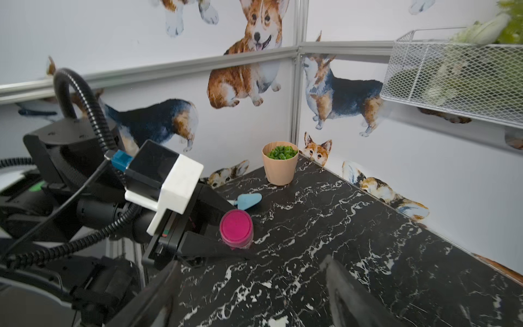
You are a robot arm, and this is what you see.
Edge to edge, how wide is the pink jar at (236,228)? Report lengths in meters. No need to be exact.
0.03 m.
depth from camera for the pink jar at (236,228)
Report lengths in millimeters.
175 mm.
